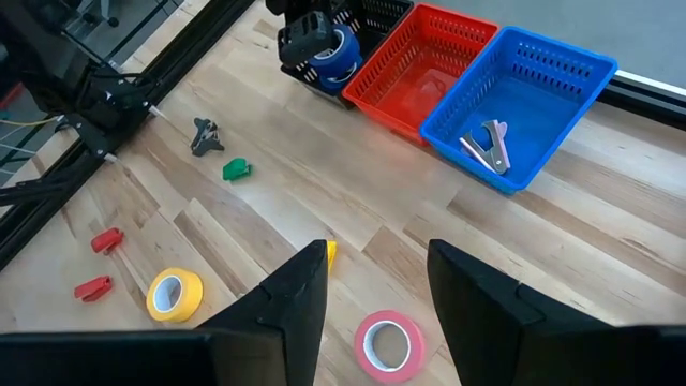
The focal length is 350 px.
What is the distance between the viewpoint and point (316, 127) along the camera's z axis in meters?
0.47

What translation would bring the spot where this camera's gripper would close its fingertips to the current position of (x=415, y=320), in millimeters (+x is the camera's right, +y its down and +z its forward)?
(53, 104, 227)

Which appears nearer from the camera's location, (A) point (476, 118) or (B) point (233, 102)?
(A) point (476, 118)

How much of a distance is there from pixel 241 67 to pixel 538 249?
508mm

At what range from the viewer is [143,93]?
59.4cm

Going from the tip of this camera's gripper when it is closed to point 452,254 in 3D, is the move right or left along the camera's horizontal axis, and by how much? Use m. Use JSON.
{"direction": "right", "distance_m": 0.017}

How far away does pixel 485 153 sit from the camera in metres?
0.36

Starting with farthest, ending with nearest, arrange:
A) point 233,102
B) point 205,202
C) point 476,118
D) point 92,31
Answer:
1. point 92,31
2. point 233,102
3. point 205,202
4. point 476,118

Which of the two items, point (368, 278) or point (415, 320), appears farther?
point (368, 278)

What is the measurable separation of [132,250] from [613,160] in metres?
0.60

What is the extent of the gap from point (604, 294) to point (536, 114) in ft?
0.62

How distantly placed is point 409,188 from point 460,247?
0.280 feet

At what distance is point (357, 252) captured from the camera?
382 millimetres

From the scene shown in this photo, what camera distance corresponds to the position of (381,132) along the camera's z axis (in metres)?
0.43

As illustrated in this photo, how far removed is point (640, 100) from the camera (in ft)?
1.08

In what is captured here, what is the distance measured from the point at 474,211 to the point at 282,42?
10.27 inches

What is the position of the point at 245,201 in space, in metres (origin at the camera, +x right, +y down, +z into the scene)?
(-0.138, 0.011, 0.461)

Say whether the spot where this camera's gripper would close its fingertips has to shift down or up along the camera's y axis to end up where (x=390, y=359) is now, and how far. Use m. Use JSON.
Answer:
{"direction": "down", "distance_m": 0.140}

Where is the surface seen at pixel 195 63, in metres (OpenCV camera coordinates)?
(-0.278, -0.233, 0.621)

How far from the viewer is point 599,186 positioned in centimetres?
32.7

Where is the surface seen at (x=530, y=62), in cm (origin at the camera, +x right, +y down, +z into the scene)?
(19.1, -13.8, 36.5)

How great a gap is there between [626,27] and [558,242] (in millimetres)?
1439

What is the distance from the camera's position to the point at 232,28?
62.8 cm

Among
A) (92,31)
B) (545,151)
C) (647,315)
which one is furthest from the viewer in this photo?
(92,31)

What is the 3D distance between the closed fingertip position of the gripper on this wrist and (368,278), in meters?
0.27

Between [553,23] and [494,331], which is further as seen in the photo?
[553,23]

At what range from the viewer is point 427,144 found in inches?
15.64
